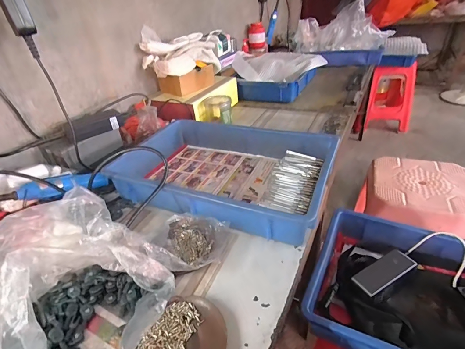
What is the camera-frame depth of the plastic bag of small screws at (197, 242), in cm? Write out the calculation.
Opposite edges: (152, 239), (233, 238)
Real span across the view ~ 13.7 cm
Apparent span = sqrt((233 - 152)**2 + (239 - 238)**2) = 81 px
Focal length ~ 280 px
Depth = focal length * real span / apparent span = 280 * 13.7 / 81 = 47.4 cm
